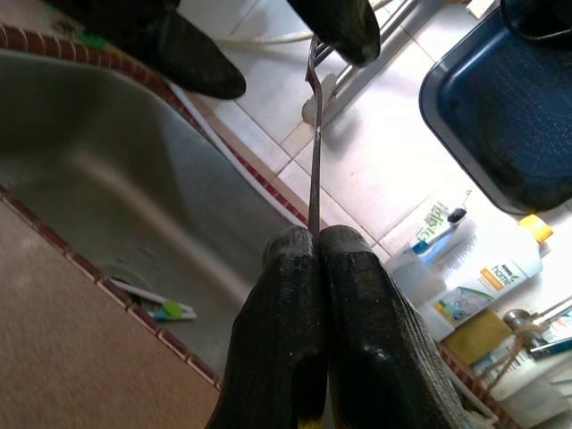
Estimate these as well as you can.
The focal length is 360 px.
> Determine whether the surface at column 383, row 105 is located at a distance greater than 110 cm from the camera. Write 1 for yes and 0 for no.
0
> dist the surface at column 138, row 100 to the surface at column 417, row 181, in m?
0.411 m
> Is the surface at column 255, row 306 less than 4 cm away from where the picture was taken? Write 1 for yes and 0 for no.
0
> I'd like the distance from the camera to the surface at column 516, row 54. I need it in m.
0.441 m
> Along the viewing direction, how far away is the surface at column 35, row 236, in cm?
16.7 cm
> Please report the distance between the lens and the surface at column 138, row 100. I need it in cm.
45.3 cm
